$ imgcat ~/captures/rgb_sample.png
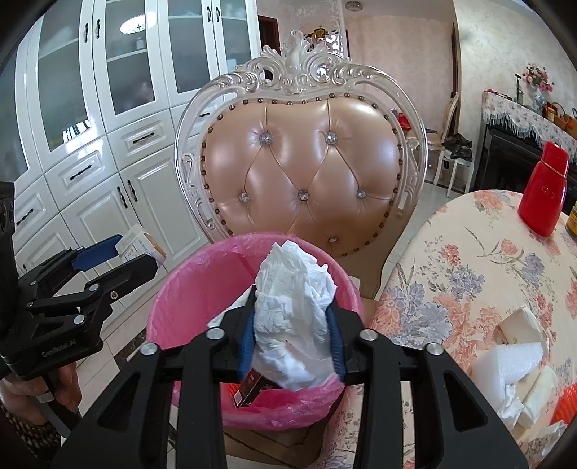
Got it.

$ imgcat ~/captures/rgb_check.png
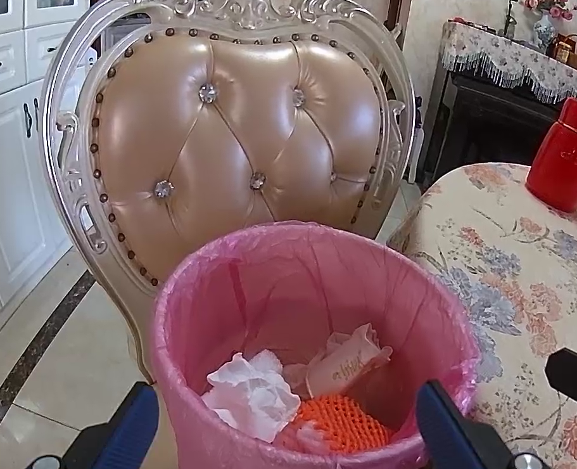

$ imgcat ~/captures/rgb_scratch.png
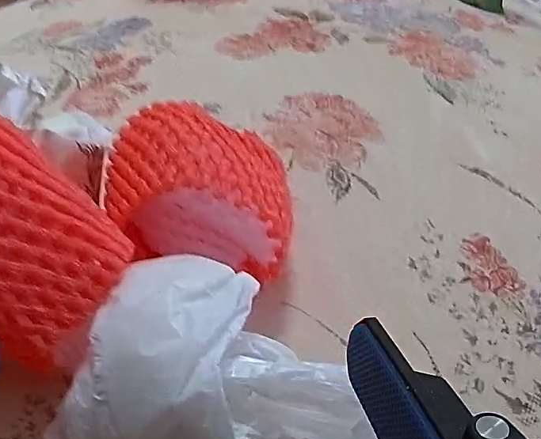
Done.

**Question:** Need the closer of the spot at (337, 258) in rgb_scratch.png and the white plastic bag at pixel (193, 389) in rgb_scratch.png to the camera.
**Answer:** The white plastic bag at pixel (193, 389) in rgb_scratch.png.

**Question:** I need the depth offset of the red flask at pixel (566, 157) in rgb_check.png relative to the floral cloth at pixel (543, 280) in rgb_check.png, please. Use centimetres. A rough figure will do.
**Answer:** 20 cm.

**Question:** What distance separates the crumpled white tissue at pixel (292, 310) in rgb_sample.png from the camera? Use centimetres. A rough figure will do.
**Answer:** 10 cm.

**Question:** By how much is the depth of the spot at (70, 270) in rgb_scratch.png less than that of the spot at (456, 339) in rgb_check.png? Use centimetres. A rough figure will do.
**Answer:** 12 cm.

